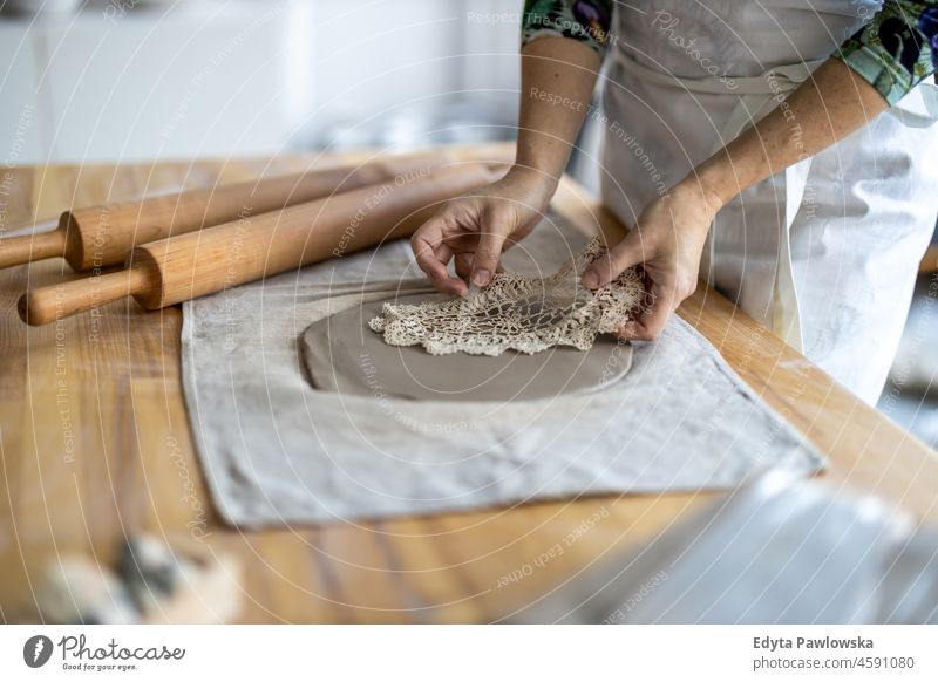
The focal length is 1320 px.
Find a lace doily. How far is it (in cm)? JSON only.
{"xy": [518, 313], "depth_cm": 105.5}
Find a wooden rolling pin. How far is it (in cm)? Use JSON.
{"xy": [262, 244], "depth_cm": 110.9}
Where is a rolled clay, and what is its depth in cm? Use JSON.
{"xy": [448, 374], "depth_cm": 96.4}
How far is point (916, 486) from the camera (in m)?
0.861
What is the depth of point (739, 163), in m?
1.040
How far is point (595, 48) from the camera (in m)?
1.199
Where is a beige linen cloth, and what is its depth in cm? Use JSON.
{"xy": [449, 441], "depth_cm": 88.2}
